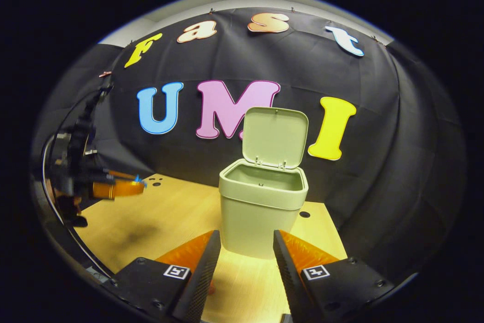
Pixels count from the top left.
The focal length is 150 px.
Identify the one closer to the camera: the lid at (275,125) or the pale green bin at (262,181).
lid
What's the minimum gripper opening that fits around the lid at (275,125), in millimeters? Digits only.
191
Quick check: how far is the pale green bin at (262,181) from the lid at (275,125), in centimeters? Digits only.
21.0
